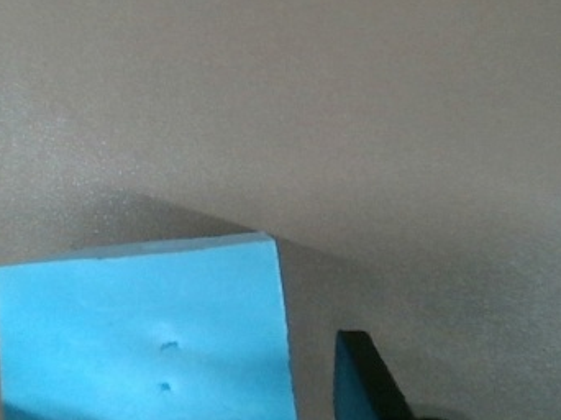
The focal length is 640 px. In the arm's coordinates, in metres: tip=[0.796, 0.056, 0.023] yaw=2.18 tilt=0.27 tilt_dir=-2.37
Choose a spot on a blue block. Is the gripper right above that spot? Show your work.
Blue block: pixel (141, 419)
Spot straight below the gripper: (153, 368)
Gap right in the picture ≈ 0.001 m
Gap up in the picture ≈ -0.004 m
Picture right, in the arm's axes = (cos(yaw), sin(yaw)) = (cos(2.18), sin(2.18)) = (-0.572, 0.820)
Picture up, in the arm's axes = (-sin(yaw), cos(yaw)) = (-0.820, -0.572)
Move = gap right * picture right + gap up * picture up = 0.001 * (-0.572, 0.820) + (-0.004) * (-0.820, -0.572) = (0.003, 0.003) m
Goal = tip + move = (0.796, 0.056) + (0.003, 0.003) = (0.799, 0.059) m
Distance to move = sqrt(0.003^2 + 0.003^2) = 0.004 m
Lined up (within 0.02 m)? 0.004 < 0.02, so yes
